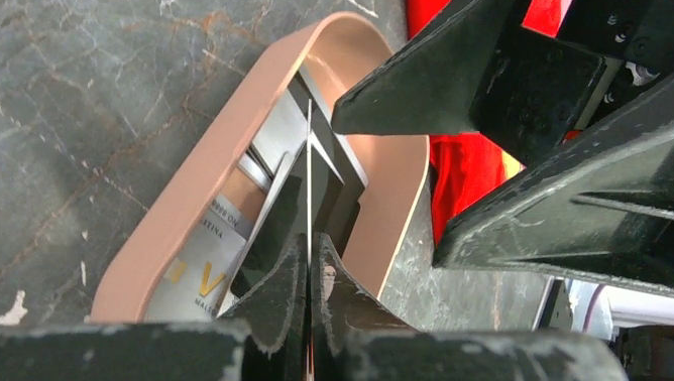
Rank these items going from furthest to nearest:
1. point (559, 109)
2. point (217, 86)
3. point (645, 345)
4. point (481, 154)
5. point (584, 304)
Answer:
point (584, 304) > point (645, 345) > point (481, 154) > point (217, 86) > point (559, 109)

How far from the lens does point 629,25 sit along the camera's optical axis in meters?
0.16

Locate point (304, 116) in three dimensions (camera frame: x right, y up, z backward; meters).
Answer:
(-0.017, 0.037, -0.217)

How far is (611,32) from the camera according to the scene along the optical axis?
0.534 ft

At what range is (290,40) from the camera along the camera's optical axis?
189mm

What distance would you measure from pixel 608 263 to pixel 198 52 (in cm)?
16.9

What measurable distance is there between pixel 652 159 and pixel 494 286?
32.0cm

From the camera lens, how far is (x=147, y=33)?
0.17 metres

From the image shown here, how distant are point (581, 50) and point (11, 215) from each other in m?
0.20

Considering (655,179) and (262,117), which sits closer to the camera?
(655,179)

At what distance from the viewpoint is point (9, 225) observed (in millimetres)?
130

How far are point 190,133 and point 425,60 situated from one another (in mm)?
100

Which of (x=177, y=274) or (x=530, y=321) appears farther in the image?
(x=530, y=321)

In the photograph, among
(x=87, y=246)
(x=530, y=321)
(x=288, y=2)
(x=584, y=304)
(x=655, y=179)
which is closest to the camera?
(x=655, y=179)

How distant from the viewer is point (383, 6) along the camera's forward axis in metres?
0.30

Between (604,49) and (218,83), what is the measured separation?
0.507 feet

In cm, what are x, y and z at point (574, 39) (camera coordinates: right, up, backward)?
(9.3, 5.9, -17.5)

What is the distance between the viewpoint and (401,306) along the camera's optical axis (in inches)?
11.56

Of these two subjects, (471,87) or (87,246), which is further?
(471,87)

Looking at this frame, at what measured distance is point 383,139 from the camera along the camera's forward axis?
0.26m

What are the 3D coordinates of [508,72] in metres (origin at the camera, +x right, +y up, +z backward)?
(0.072, 0.050, -0.188)

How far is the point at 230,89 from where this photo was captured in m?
0.20
